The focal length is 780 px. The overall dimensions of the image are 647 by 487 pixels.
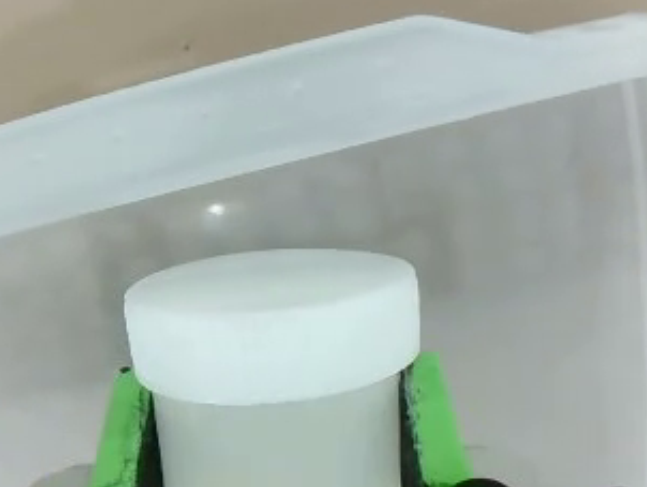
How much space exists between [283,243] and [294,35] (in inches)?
1.74

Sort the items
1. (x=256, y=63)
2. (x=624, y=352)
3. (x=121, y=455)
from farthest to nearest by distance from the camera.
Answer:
1. (x=624, y=352)
2. (x=121, y=455)
3. (x=256, y=63)

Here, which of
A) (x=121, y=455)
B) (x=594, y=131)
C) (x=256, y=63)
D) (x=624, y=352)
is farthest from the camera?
(x=624, y=352)

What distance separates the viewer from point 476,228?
0.170 m

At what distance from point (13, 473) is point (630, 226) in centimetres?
16.4

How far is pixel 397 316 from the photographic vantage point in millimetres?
128

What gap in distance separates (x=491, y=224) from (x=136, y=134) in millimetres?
105

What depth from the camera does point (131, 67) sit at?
0.153 m

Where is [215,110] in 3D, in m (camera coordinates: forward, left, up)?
(0.082, 0.012, 0.014)

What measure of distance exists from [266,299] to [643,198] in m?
0.097

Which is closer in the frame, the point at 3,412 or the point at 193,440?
the point at 193,440

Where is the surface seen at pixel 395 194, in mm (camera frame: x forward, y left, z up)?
(166, -15, 10)

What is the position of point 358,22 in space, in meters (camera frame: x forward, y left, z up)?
(0.155, -0.008, 0.045)

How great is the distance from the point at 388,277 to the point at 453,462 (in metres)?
0.033

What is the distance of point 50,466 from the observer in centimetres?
18.3

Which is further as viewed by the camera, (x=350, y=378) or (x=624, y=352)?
(x=624, y=352)

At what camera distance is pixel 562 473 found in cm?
19.6

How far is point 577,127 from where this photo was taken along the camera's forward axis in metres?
0.164

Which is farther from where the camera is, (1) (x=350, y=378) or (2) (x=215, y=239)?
(2) (x=215, y=239)

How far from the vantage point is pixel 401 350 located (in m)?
0.131

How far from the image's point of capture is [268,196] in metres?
0.164

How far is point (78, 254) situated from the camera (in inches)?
6.49

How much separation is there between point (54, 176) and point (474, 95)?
0.156 ft
